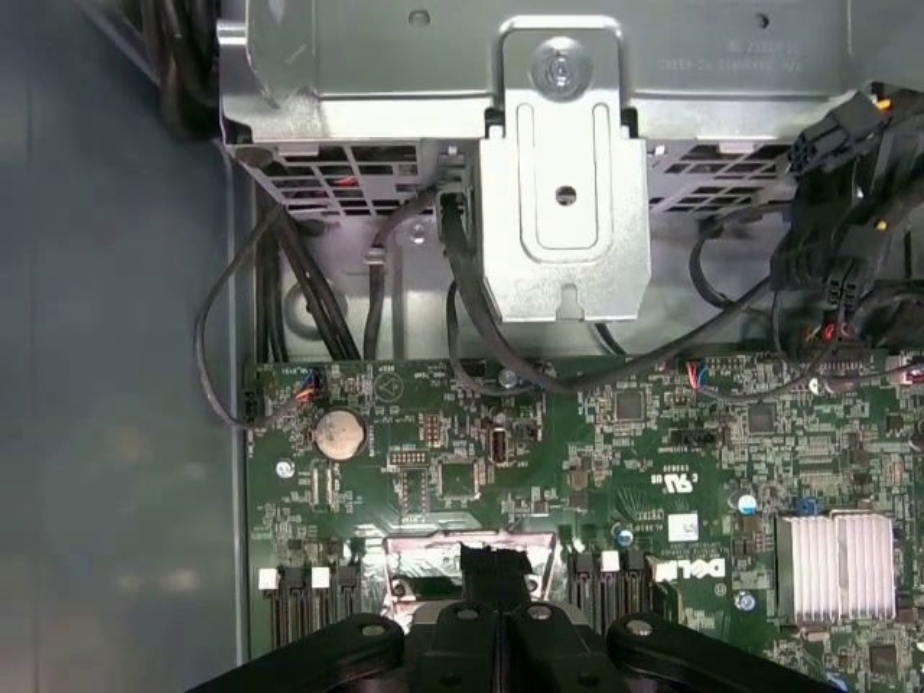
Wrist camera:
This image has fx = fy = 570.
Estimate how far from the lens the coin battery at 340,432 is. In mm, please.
Roughly 237mm.
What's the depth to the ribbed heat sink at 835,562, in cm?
The depth is 24.2cm.
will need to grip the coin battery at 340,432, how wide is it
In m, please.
Best guess: 0.022m.
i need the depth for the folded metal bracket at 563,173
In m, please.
Approximately 0.165m.
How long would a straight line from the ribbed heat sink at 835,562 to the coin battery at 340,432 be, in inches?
roughly 8.6in
